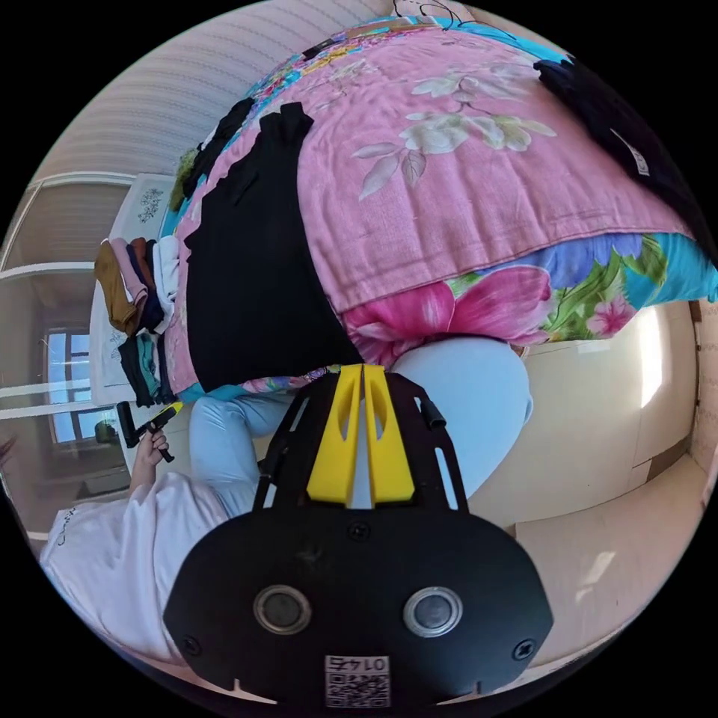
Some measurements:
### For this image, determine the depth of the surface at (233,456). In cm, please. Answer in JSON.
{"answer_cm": 37.8}

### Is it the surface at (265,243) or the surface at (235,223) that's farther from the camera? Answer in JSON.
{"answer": "surface at (235,223)"}

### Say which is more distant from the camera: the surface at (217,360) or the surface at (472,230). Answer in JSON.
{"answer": "surface at (217,360)"}

